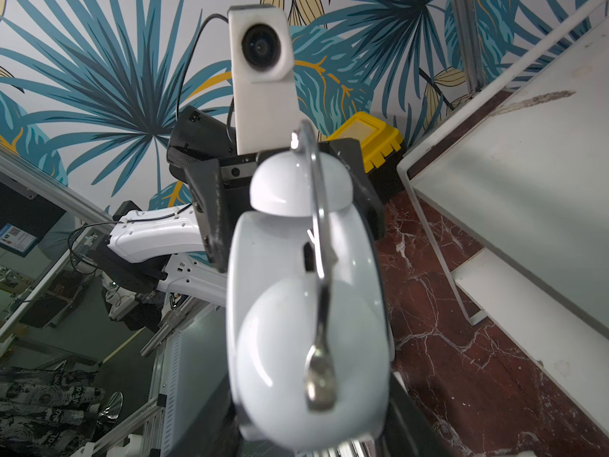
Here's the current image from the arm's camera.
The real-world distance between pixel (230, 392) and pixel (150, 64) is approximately 64 cm.
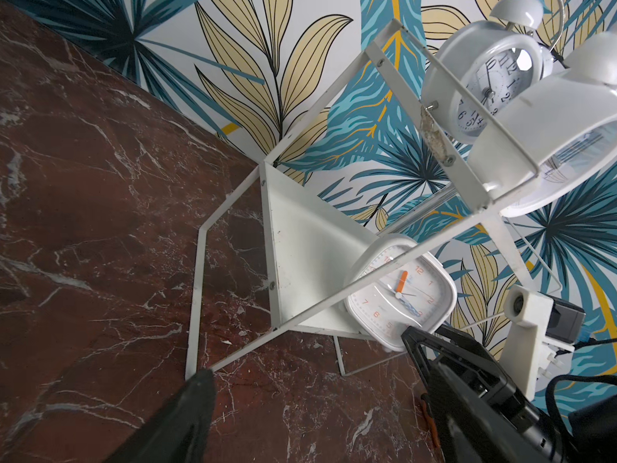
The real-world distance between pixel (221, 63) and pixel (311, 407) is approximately 59 cm.
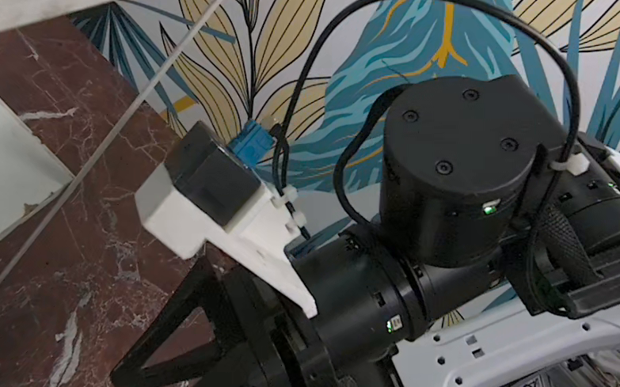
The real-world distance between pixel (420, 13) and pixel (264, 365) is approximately 53 cm.
